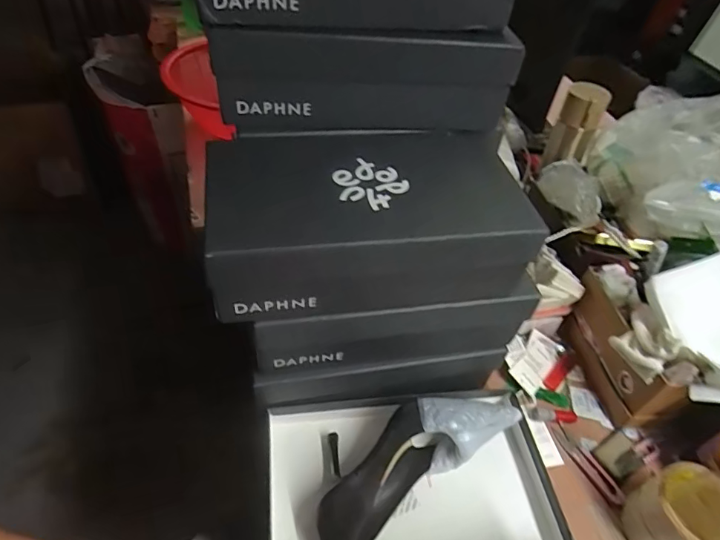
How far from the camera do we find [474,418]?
52.1cm

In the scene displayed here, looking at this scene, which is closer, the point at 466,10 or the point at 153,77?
the point at 466,10

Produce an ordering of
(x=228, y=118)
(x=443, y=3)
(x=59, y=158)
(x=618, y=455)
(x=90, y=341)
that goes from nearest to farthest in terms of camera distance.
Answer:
(x=443, y=3)
(x=228, y=118)
(x=618, y=455)
(x=90, y=341)
(x=59, y=158)

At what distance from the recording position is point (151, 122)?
1.237 meters

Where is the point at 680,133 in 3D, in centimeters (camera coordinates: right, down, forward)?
(52.4, -22.3, 78.0)

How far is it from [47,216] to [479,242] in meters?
1.729

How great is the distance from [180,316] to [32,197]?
0.729m

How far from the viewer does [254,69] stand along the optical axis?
44.0 cm

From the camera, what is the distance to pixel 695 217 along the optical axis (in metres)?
0.642

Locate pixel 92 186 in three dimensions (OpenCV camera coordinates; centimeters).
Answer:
(-86.4, -27.0, 154.1)

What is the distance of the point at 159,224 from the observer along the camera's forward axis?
150.4 cm

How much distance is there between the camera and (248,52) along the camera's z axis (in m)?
0.436

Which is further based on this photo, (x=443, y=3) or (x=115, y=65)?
(x=115, y=65)

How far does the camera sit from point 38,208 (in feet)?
5.439

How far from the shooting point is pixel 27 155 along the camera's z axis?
1.598 m

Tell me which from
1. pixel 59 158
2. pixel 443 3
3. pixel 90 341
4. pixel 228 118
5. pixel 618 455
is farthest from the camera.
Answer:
pixel 59 158

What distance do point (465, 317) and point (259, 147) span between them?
0.907 ft

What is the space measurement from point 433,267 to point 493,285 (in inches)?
3.13

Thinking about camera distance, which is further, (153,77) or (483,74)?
(153,77)

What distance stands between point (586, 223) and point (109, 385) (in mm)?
1263

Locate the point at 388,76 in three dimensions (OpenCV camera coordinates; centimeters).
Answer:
(2.8, -18.8, 46.5)

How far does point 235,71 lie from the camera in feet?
1.436

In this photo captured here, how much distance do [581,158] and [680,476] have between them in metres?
0.520
